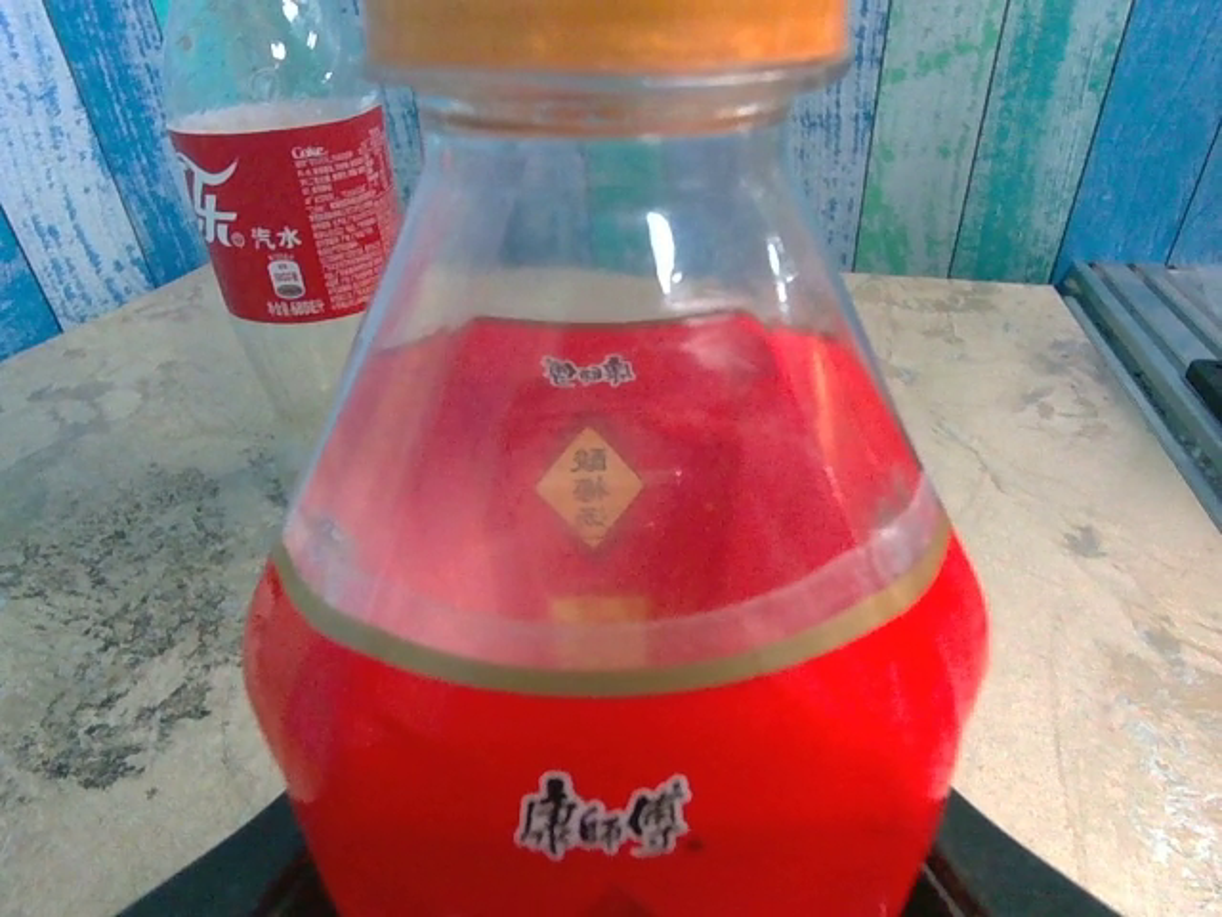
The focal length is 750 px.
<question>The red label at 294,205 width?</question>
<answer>about 0.066 m</answer>
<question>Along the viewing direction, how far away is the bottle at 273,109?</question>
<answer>about 0.230 m</answer>
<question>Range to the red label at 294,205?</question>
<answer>about 0.242 m</answer>
